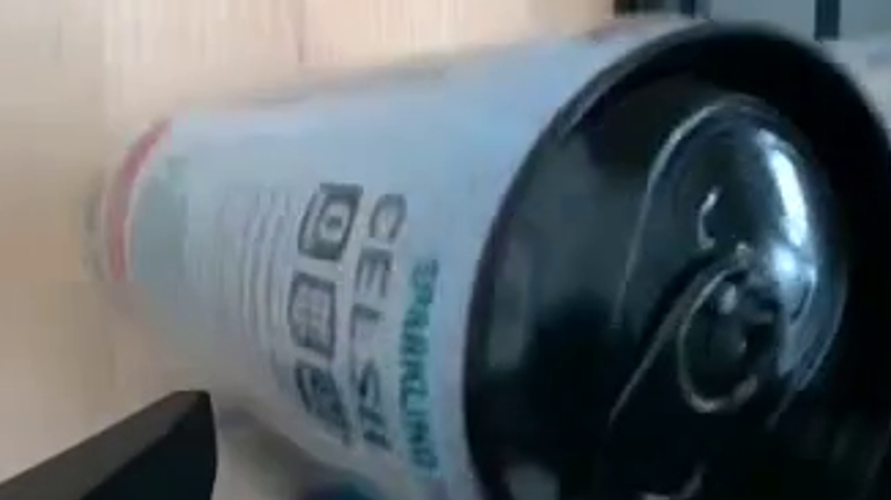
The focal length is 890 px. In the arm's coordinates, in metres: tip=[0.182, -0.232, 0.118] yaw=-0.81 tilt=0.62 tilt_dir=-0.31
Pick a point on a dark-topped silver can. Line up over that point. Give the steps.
Dark-topped silver can: pixel (649, 351)
Where the gripper would land: (506, 449)
Offset right in the image ≈ 0.005 m
Offset up in the image ≈ 0.014 m
Image right, in the arm's axes = (cos(yaw), sin(yaw)) = (cos(-0.81), sin(-0.81)) = (0.689, -0.724)
Image up, in the arm's axes = (-sin(yaw), cos(yaw)) = (0.724, 0.689)
Move = offset right × image right + offset up × image up = 0.005 × (0.689, -0.724) + 0.014 × (0.724, 0.689) = (0.014, 0.006) m
New position = tip + move = (0.182, -0.232) + (0.014, 0.006) = (0.196, -0.226) m
Length of the move = √(0.014² + 0.006²) = 0.015 m
Lined up already (within 0.02 m)? 0.015 < 0.02, so yes
